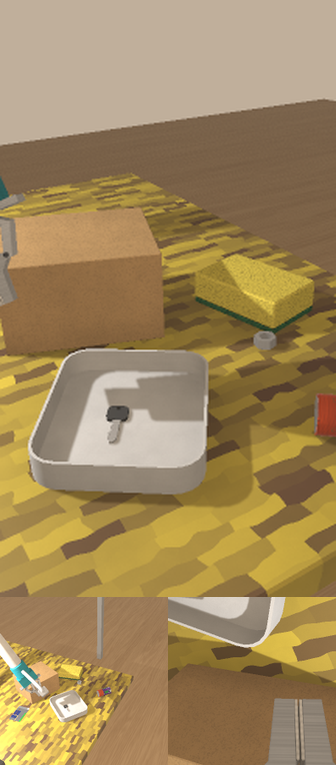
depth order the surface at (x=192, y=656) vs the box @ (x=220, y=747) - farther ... The surface at (x=192, y=656)
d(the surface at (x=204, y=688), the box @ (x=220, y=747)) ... 6.8 centimeters
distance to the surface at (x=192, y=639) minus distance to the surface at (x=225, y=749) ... 6.7 centimeters
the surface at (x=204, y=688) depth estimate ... 25.3 centimeters
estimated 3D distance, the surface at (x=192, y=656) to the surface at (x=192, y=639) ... 2.0 centimeters
